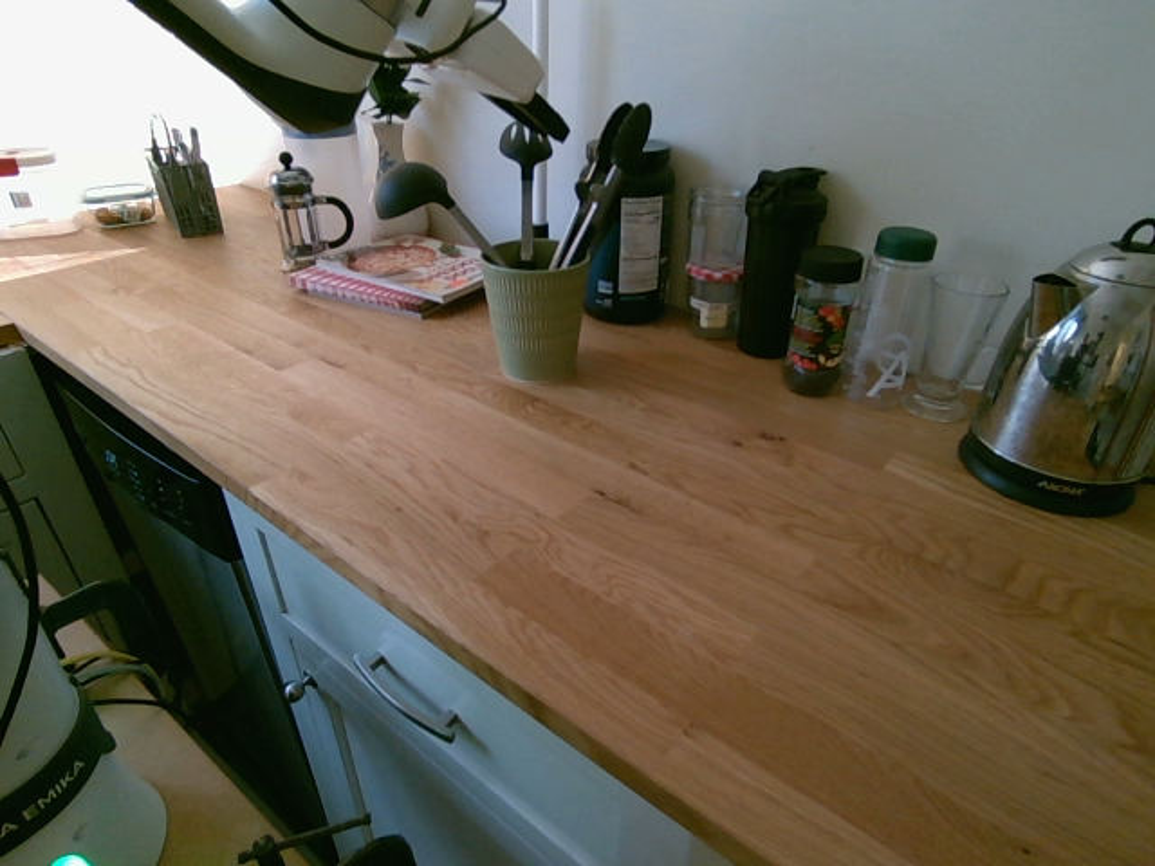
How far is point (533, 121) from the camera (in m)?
0.74
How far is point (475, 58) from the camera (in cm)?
61.0
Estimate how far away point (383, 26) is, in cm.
53.2
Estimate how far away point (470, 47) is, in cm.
60.8
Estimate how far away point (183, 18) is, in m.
0.45
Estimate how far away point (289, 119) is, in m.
0.55
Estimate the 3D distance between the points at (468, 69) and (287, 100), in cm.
16.3
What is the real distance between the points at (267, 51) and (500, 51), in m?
0.20
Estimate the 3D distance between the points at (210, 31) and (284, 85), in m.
0.06
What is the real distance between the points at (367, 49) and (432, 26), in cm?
9.0
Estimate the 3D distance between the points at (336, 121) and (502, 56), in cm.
16.1
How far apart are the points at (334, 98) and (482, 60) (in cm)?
14.1
